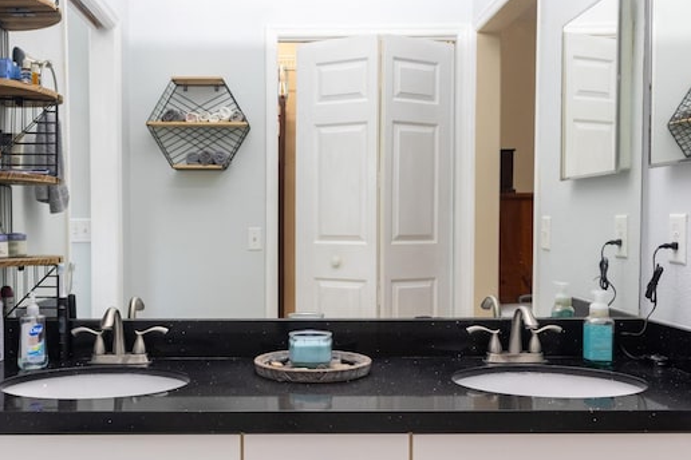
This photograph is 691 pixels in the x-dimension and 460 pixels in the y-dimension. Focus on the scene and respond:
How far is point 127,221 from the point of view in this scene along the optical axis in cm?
186

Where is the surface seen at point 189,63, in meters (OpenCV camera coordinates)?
(-0.41, -0.44, 1.86)

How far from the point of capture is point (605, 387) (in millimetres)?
1659

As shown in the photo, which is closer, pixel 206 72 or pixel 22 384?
pixel 22 384

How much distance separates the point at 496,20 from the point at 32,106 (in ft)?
4.05

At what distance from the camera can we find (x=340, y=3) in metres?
1.87

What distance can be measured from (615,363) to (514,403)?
59 centimetres

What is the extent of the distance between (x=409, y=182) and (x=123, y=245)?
0.78 m

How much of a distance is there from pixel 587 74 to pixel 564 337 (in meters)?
0.71

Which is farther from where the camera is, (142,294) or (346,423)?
(142,294)

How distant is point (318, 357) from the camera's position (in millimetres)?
1587

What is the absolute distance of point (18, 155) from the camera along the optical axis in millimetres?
1806

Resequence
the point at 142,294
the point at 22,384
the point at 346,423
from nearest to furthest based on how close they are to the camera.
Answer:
the point at 346,423, the point at 22,384, the point at 142,294

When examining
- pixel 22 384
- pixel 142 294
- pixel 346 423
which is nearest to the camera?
pixel 346 423

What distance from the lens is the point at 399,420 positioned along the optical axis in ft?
4.21

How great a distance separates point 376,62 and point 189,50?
498 mm

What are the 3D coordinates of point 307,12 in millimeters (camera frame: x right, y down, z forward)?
(-102, -575, 1869)

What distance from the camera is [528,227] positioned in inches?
75.4

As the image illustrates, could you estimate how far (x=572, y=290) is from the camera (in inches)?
75.7

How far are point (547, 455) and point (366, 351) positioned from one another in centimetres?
64

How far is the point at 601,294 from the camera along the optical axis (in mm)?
1897

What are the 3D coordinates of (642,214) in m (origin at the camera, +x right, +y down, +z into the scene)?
(0.79, -0.04, 1.90)

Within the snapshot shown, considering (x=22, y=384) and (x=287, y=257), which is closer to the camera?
(x=22, y=384)
